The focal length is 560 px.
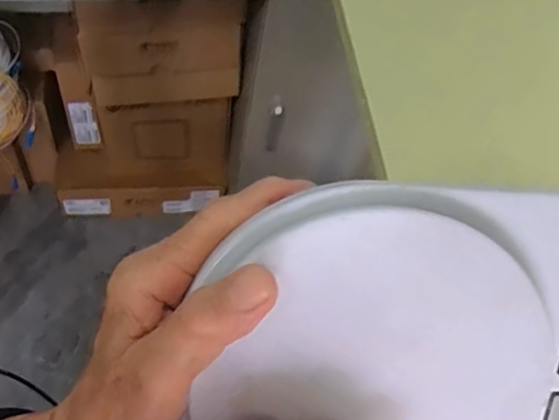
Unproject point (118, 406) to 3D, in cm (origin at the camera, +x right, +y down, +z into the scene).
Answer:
(-6.2, 7.5, 19.7)

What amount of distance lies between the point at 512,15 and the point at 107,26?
1.817ft

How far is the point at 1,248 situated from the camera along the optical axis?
112.9 centimetres

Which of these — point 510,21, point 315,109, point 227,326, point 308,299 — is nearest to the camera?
point 227,326

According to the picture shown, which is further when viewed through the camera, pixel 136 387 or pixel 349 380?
pixel 349 380

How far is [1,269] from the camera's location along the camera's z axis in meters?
1.113

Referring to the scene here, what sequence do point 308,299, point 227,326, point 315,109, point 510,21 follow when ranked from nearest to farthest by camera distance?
point 227,326 → point 308,299 → point 510,21 → point 315,109

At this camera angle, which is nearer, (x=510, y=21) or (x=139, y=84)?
(x=510, y=21)

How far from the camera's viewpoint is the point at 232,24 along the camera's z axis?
2.984 ft

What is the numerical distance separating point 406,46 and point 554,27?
0.421 ft

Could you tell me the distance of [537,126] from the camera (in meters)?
0.476

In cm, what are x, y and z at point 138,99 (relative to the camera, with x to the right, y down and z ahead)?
(-25.5, -19.2, 99.6)

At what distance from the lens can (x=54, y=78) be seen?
1.116 m

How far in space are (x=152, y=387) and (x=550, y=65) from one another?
443 mm

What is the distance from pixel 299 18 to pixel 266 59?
0.079 m

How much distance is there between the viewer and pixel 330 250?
0.212m

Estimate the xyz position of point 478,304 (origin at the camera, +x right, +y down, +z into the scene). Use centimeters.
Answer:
(7.2, 3.7, 22.2)

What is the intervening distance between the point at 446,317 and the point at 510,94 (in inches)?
12.47

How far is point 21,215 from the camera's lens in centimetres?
117.5

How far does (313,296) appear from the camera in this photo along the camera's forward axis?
0.215m

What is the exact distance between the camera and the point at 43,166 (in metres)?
1.225

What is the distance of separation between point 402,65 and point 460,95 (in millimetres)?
50

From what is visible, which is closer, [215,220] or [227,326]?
[227,326]
